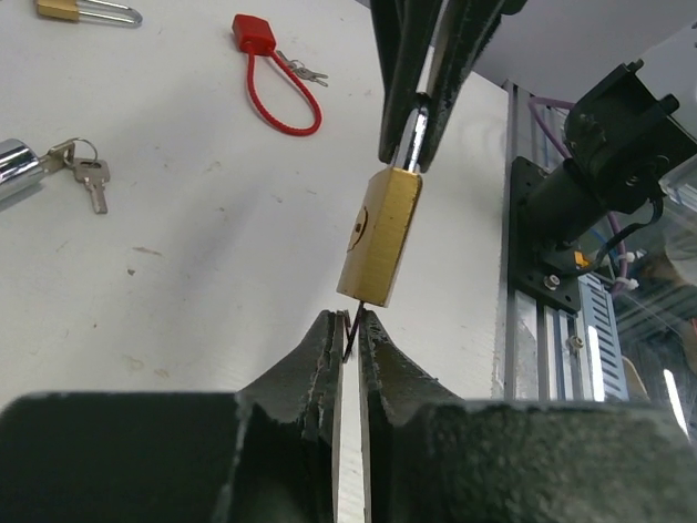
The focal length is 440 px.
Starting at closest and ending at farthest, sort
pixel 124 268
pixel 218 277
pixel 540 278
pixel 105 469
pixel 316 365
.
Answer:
pixel 105 469 → pixel 316 365 → pixel 124 268 → pixel 218 277 → pixel 540 278

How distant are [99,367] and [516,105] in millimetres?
587

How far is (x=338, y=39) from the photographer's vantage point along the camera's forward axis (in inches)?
19.21

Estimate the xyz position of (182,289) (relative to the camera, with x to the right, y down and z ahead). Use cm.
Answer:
(-9.2, 1.6, 24.1)

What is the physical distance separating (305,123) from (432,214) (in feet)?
0.440

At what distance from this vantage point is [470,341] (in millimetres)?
305

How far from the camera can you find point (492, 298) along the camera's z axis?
1.121ft

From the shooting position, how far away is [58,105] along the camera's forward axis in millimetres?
280

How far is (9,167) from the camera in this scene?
0.219m

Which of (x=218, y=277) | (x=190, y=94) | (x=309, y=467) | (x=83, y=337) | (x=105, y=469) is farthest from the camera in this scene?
(x=190, y=94)

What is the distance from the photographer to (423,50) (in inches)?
5.07

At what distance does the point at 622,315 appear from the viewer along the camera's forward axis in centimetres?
40.4

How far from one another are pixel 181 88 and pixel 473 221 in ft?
0.876

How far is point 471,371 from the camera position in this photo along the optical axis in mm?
290

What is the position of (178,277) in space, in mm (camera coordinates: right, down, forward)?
(-95, 9, 244)

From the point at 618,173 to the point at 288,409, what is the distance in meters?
0.355

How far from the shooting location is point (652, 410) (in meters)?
0.033

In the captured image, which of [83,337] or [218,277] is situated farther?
[218,277]

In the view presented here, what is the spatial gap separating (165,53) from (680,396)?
0.522 m

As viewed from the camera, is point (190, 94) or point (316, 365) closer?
point (316, 365)

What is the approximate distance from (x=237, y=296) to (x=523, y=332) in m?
0.222

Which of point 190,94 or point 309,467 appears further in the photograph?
point 190,94

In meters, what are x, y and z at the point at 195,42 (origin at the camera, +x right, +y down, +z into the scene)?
(-0.133, -0.190, 0.378)
